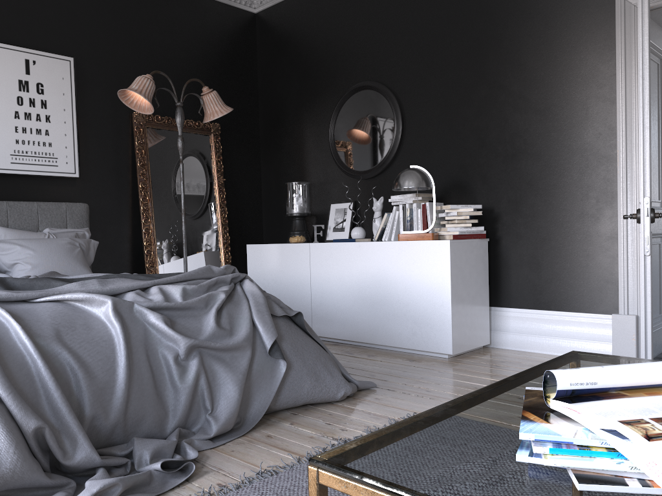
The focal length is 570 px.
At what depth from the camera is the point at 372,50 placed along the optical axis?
5407 millimetres

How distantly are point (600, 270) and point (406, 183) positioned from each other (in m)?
1.52

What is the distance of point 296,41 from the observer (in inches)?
241

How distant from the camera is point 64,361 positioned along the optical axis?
235 cm

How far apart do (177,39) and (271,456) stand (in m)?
4.77

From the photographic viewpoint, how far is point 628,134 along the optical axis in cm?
388

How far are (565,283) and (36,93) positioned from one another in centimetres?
455

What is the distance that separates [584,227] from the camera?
13.5 feet

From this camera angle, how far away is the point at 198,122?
235 inches

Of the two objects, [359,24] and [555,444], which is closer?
[555,444]

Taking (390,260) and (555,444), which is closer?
(555,444)

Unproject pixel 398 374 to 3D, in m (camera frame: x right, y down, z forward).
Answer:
(0.45, 0.77, 3.81)

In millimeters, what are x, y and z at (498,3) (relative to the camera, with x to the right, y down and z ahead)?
(1317, -2011, 4500)

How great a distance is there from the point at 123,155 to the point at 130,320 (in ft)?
10.6

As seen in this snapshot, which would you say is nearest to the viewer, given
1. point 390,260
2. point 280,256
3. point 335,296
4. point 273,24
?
point 390,260

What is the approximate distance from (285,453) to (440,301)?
210 cm

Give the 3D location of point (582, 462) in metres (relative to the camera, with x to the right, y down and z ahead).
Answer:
(0.33, 0.26, 0.74)

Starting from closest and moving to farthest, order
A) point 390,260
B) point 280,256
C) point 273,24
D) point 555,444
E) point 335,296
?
point 555,444, point 390,260, point 335,296, point 280,256, point 273,24

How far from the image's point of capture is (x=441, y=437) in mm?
1007

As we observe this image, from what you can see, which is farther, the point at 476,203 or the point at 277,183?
the point at 277,183

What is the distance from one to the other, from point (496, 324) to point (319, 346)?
1.92 metres

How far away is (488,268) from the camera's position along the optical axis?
4554 mm

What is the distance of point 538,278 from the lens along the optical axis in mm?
4379
